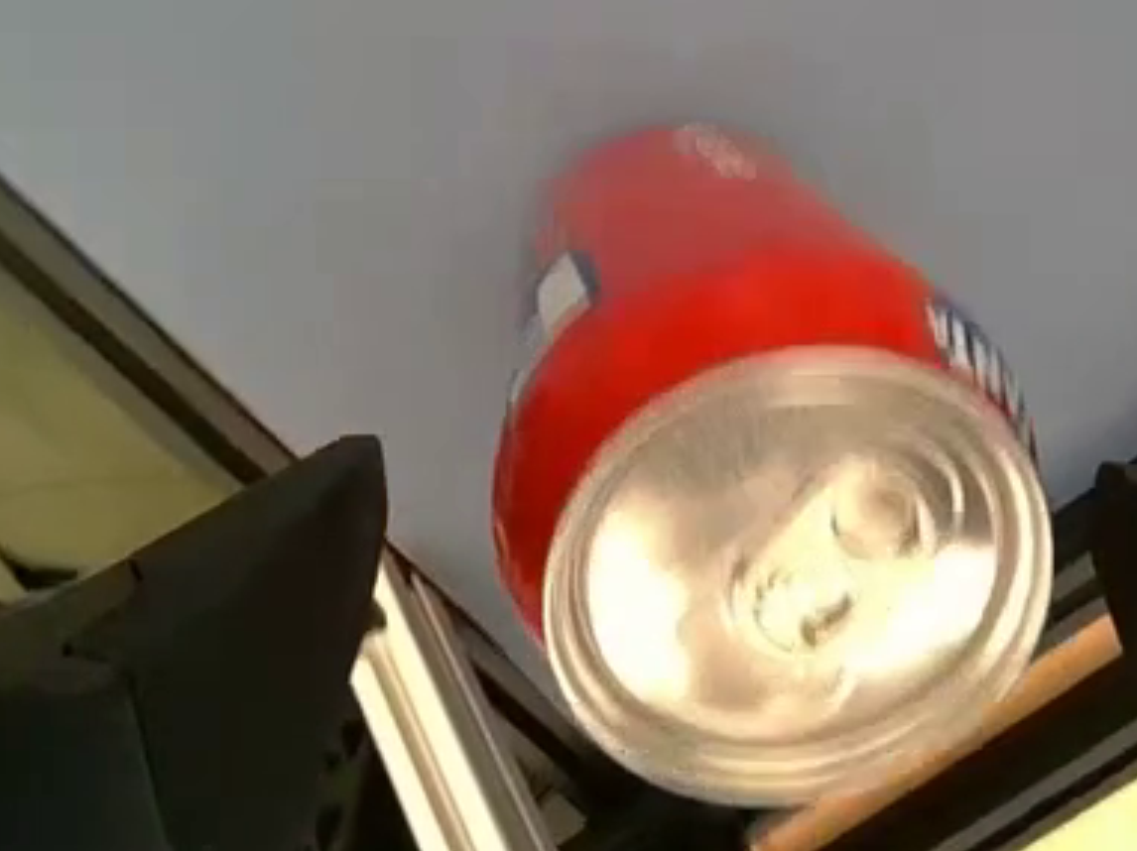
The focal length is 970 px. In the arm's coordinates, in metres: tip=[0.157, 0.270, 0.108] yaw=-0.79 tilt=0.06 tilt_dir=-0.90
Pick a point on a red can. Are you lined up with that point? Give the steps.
Red can: pixel (757, 498)
Where the gripper would land: (755, 502)
Error right in the image ≈ -0.001 m
Error up in the image ≈ 0.005 m
Image right, in the arm's axes = (cos(yaw), sin(yaw)) = (cos(-0.79), sin(-0.79)) = (0.704, -0.710)
Image up, in the arm's axes = (-sin(yaw), cos(yaw)) = (0.710, 0.704)
Move = error right * image right + error up * image up = -0.001 * (0.704, -0.710) + 0.005 * (0.710, 0.704) = (0.003, 0.004) m
Goal = tip + move = (0.157, 0.270) + (0.003, 0.004) = (0.160, 0.274) m
Distance to move = sqrt(0.003^2 + 0.004^2) = 0.005 m
Lined up (within 0.02 m)? 0.005 < 0.02, so yes
